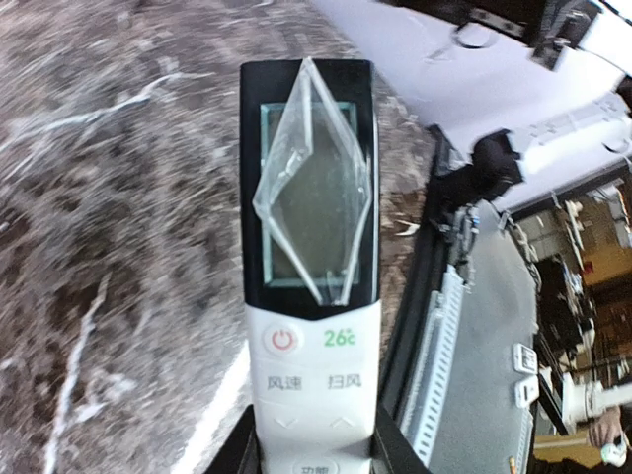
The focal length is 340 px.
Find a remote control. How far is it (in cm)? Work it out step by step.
Pixel: (310, 212)
Edges: (244, 268), (379, 265)
Span in pixels = √((379 - 244)² + (268 - 265)²) = 135 px
Real span ≈ 2.7 cm
Depth = focal length × real span / span in pixels = 340 × 2.7 / 135 = 6.8 cm
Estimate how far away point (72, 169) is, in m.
0.19
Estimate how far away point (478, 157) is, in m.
0.45
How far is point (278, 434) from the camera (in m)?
0.07
